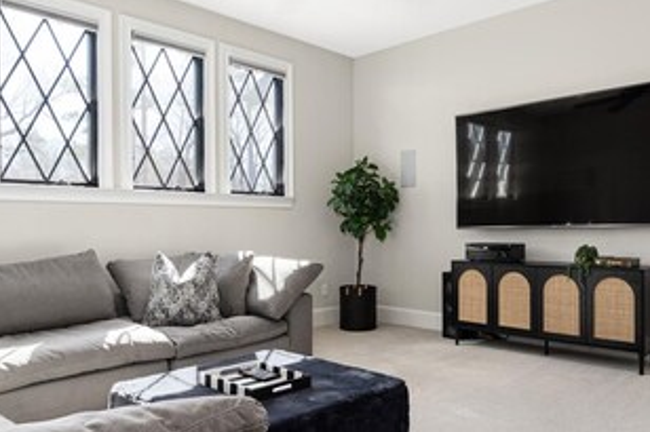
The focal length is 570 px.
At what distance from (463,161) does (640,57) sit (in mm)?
1549

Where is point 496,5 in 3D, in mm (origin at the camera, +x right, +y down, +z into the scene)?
(1401, -1700, 4543)

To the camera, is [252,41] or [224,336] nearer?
[224,336]

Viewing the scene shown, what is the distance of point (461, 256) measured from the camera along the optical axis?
5062mm

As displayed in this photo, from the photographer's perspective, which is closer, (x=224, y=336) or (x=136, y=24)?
(x=224, y=336)

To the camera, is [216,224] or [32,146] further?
[216,224]

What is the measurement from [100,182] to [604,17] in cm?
385

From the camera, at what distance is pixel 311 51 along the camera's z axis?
219 inches

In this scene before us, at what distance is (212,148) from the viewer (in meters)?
4.71

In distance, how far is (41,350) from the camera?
2.68 metres

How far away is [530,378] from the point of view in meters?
3.53

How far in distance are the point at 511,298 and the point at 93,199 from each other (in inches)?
122

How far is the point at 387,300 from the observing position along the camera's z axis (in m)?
5.61

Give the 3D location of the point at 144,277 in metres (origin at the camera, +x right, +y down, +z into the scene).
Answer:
(-1.16, 0.40, 3.72)

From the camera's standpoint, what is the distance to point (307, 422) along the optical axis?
6.41 ft

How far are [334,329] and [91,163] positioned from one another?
2.56 m

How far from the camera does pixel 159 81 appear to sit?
177 inches

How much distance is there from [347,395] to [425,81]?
12.6 feet

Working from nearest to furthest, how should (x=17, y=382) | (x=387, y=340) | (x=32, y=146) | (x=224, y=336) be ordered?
1. (x=17, y=382)
2. (x=224, y=336)
3. (x=32, y=146)
4. (x=387, y=340)

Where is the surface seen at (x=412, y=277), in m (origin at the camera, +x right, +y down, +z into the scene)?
(0.86, 0.60, 5.40)

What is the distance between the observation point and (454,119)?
5.04 meters

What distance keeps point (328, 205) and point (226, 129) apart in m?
1.33

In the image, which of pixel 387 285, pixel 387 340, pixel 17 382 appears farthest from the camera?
pixel 387 285
